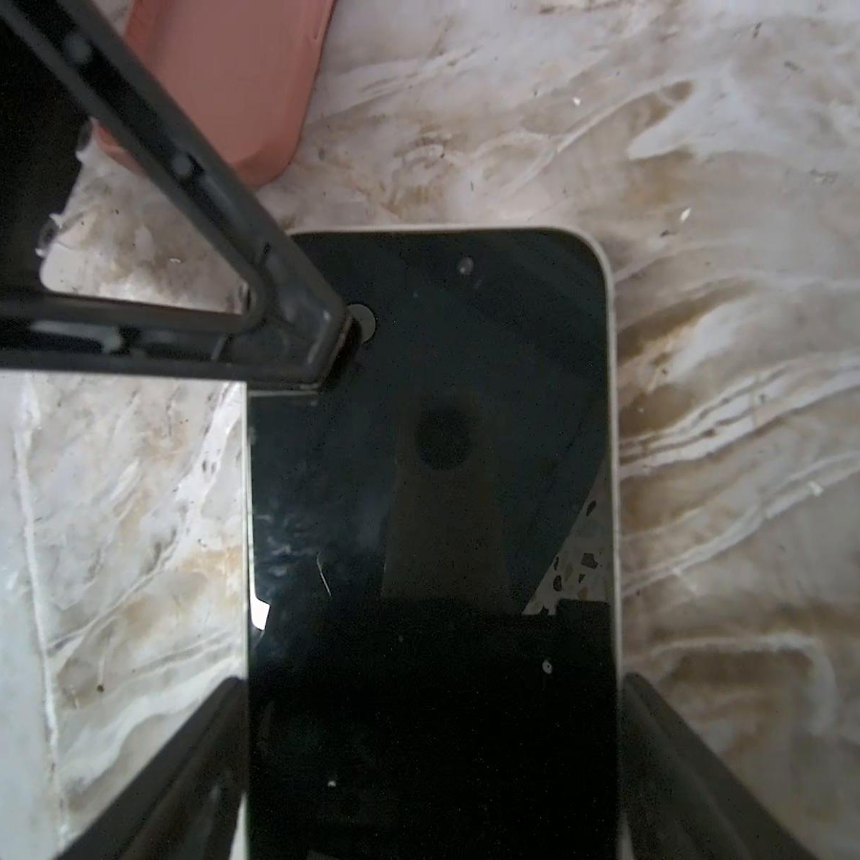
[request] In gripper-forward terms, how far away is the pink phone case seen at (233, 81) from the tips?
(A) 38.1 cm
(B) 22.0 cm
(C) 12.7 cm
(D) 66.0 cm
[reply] C
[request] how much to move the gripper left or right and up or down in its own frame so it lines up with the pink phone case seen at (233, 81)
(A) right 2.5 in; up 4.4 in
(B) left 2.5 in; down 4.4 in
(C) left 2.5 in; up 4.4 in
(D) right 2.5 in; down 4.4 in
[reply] C
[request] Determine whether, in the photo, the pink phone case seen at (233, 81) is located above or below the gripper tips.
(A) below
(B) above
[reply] B
